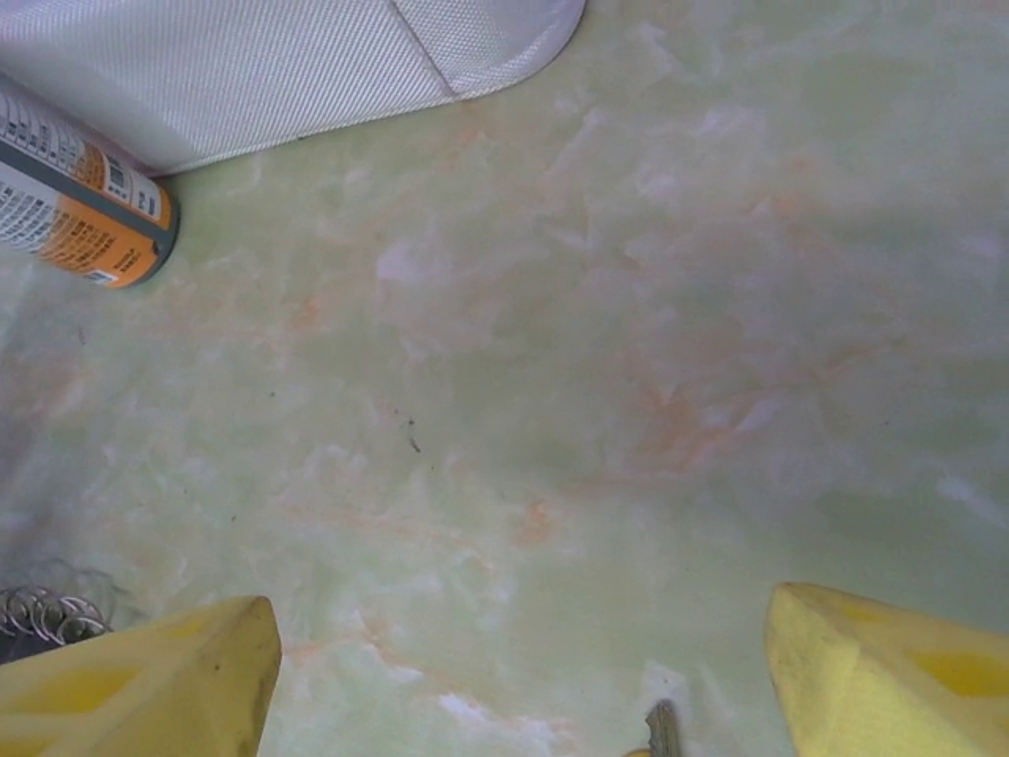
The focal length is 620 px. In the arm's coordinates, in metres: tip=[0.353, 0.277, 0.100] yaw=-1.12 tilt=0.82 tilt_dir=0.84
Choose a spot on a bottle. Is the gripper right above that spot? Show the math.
Bottle: pixel (79, 197)
Going straight down, the gripper lands at: (638, 599)
Error right in the image ≈ -0.193 m
Error up in the image ≈ 0.149 m
Image right, in the arm's axes = (cos(yaw), sin(yaw)) = (cos(-1.12), sin(-1.12)) = (0.436, -0.900)
Image up, in the arm's axes = (-sin(yaw), cos(yaw)) = (0.900, 0.436)
Move = error right × image right + error up × image up = -0.193 × (0.436, -0.900) + 0.149 × (0.900, 0.436) = (0.050, 0.239) m
Target = tip + move = (0.353, 0.277) + (0.050, 0.239) = (0.403, 0.516) m
Length of the move = √(0.050² + 0.239²) = 0.244 m
Lined up (within 0.02 m)? 0.244 ≥ 0.02, so no
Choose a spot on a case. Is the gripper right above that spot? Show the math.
Case: pixel (284, 63)
Going straight down, the gripper lands at: (638, 599)
Error right in the image ≈ -0.098 m
Error up in the image ≈ 0.179 m
Image right, in the arm's axes = (cos(yaw), sin(yaw)) = (cos(-1.12), sin(-1.12)) = (0.436, -0.900)
Image up, in the arm's axes = (-sin(yaw), cos(yaw)) = (0.900, 0.436)
Move = error right × image right + error up × image up = -0.098 × (0.436, -0.900) + 0.179 × (0.900, 0.436) = (0.118, 0.166) m
Target = tip + move = (0.353, 0.277) + (0.118, 0.166) = (0.471, 0.443) m
Length of the move = √(0.118² + 0.166²) = 0.204 m
Lined up (within 0.02 m)? 0.204 ≥ 0.02, so no
